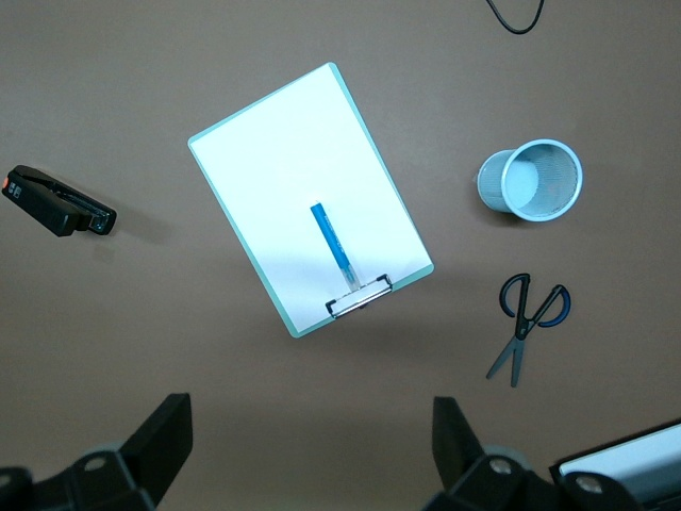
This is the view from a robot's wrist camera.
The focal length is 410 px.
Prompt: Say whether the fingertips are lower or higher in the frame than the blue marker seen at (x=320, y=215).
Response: lower

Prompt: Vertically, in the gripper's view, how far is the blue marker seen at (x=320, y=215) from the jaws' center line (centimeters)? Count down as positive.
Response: -7.0

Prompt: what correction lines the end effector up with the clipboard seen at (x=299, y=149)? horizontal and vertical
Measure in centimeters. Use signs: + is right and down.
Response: -4.3, -15.7

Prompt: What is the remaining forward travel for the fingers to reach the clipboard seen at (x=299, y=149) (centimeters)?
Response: 40.5

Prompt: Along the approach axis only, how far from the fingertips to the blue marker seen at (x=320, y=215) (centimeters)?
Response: 39.3

